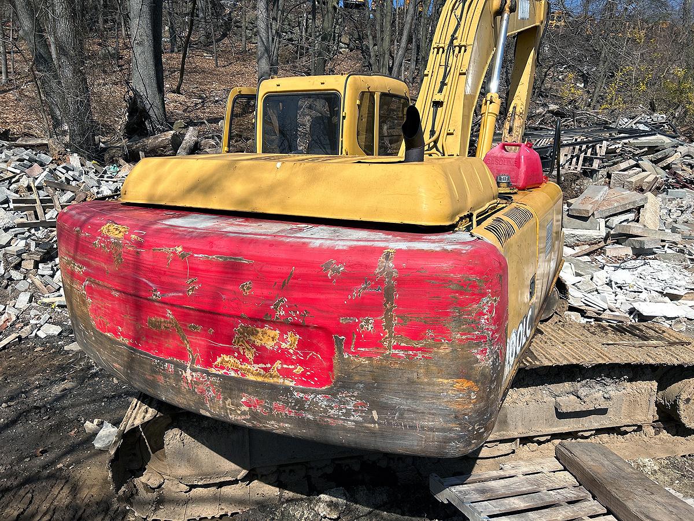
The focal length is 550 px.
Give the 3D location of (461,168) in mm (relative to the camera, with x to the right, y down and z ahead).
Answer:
(558, -450, 2686)

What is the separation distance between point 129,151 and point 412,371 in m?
10.4

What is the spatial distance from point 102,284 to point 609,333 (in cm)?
378

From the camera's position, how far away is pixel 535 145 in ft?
44.4

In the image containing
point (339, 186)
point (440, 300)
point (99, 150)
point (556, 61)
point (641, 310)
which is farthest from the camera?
point (556, 61)

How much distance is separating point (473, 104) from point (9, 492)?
4.21 m

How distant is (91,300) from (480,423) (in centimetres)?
192

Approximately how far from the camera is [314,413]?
2.21 meters

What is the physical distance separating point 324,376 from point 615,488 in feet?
7.33

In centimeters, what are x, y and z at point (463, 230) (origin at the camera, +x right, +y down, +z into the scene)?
(50, -13, 238)

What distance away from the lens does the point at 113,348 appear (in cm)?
269

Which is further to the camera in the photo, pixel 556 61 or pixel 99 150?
pixel 556 61

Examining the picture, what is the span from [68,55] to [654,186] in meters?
12.4

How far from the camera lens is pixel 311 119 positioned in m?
4.06

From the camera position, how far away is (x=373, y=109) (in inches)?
161

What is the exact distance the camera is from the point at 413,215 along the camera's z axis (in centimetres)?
231

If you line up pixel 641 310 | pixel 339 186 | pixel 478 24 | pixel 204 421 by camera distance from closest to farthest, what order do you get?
pixel 339 186, pixel 204 421, pixel 478 24, pixel 641 310

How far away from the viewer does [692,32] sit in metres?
22.6

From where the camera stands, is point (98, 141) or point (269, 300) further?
point (98, 141)

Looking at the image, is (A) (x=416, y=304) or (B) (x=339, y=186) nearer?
(A) (x=416, y=304)

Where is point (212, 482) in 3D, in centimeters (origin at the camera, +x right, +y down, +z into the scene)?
(-87, 143, 356)

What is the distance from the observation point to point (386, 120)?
13.9ft

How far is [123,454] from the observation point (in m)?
3.17
